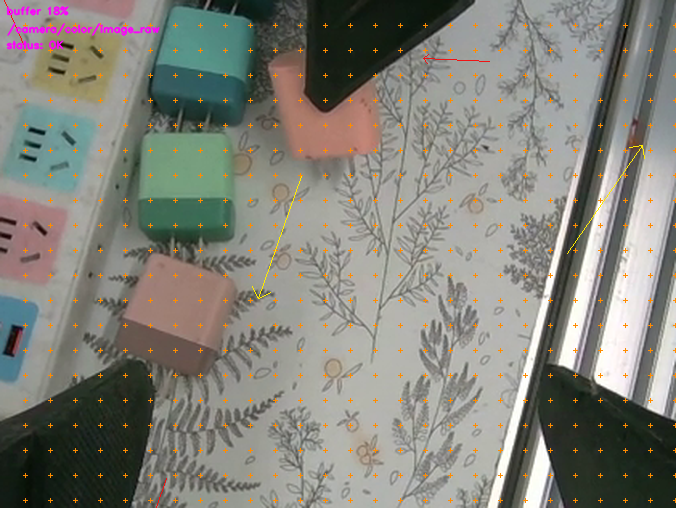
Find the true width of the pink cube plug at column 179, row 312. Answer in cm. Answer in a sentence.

A gripper closing on the pink cube plug at column 179, row 312 needs an opening of about 4.2 cm.

